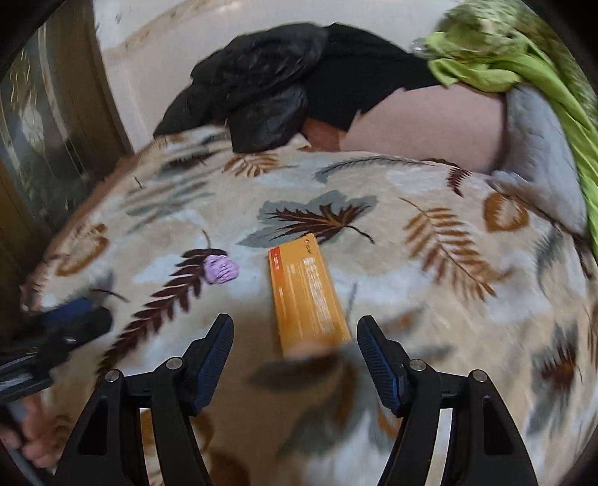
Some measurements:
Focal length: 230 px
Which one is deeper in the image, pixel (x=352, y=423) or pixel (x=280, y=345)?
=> Pixel (x=280, y=345)
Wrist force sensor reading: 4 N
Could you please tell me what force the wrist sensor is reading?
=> It reads 4 N.
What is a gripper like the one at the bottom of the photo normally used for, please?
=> It is normally used for grasping and holding objects.
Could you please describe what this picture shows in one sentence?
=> A gripper with two dark jaws is reaching towards an orange box and a small purple object on a leaf-patterned fabric, with black, pink, grey and green cloth or bags piled behind them.
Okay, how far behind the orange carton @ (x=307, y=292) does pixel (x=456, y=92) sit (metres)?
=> ~0.122 m
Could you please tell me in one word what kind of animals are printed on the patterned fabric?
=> Leaves
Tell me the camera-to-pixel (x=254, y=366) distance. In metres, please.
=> ~0.156 m
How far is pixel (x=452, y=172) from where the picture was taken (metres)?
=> ~0.330 m
